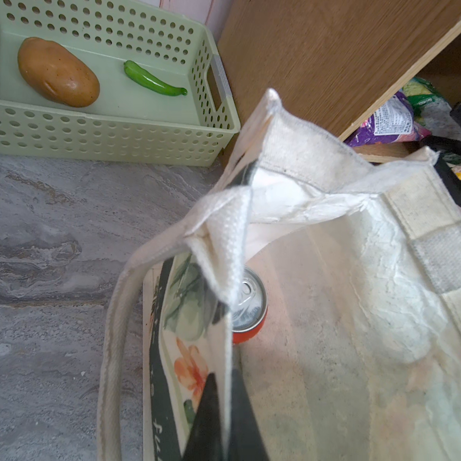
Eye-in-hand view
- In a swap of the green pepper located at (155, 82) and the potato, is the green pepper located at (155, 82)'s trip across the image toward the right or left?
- Left.
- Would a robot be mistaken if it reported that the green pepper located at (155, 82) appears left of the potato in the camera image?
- Yes.
